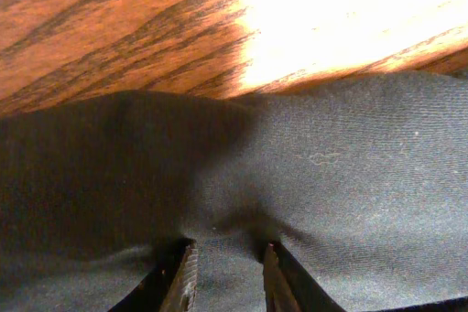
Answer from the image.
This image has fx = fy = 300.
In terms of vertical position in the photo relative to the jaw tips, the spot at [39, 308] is further down.
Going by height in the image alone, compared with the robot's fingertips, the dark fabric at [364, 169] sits higher.
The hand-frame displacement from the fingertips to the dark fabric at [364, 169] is 41 millimetres to the right, 27 millimetres up and 7 millimetres forward.
